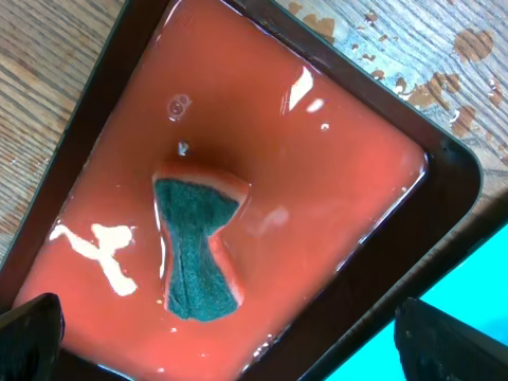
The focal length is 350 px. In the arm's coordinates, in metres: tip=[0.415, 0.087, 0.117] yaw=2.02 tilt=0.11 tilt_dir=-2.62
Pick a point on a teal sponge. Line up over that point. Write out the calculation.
Teal sponge: at (197, 249)
Going straight down, the gripper lands at: (230, 191)
Offset right in the image ≈ -0.019 m
Offset up in the image ≈ -0.034 m
Image right, in the arm's axes = (cos(yaw), sin(yaw)) = (cos(2.02), sin(2.02)) = (-0.434, 0.901)
Image up, in the arm's axes = (-sin(yaw), cos(yaw)) = (-0.901, -0.434)
Move = offset right × image right + offset up × image up = -0.019 × (-0.434, 0.901) + (-0.034) × (-0.901, -0.434) = (0.039, -0.002) m
Goal = tip + move = (0.415, 0.087) + (0.039, -0.002) = (0.454, 0.085) m
Length of the move = √(0.039² + (-0.002)²) = 0.039 m
Lined up already (within 0.02 m)? 0.039 ≥ 0.02, so no
